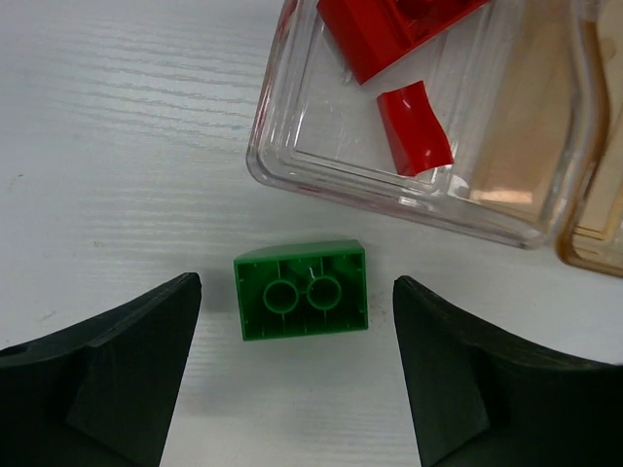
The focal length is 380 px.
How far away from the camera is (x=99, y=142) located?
0.147m

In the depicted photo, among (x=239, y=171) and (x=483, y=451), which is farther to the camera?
(x=239, y=171)

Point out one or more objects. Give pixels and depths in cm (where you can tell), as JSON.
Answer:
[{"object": "clear box", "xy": [341, 192]}, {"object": "bench", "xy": [117, 146], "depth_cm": 14.8}, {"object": "upturned green brick", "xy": [301, 289], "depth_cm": 14.3}]

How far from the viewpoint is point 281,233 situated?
0.519 feet

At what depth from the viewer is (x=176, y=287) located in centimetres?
12.5

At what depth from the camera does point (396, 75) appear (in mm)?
148

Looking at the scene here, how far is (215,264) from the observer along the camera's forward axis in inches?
6.27

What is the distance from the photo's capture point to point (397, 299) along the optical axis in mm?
140

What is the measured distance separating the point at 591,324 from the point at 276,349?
0.146 meters

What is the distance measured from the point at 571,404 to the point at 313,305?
0.318ft

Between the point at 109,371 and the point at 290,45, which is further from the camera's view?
the point at 290,45

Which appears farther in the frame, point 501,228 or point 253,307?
point 501,228

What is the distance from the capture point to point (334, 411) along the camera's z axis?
6.94 inches

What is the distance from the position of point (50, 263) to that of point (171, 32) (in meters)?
0.104

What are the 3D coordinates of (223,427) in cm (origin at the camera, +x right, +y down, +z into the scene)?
(-3.9, 8.7, 17.5)

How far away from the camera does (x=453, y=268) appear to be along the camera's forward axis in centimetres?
16.6

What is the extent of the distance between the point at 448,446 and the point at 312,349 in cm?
8.6

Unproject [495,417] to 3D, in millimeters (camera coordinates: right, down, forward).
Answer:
(33, 31, 66)
